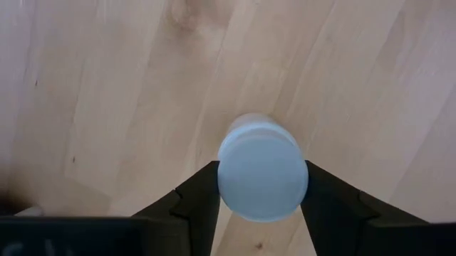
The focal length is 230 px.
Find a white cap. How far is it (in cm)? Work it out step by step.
Pixel: (263, 174)
Opposite edges: (219, 167), (306, 167)
Apparent span = 306 − 219 = 87 px
True span ≈ 3.4 cm
Depth = focal length × true span ÷ apparent span = 230 × 3.4 ÷ 87 = 9.0 cm
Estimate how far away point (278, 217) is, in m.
0.092
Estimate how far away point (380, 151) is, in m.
0.153
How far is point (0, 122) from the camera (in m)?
0.181
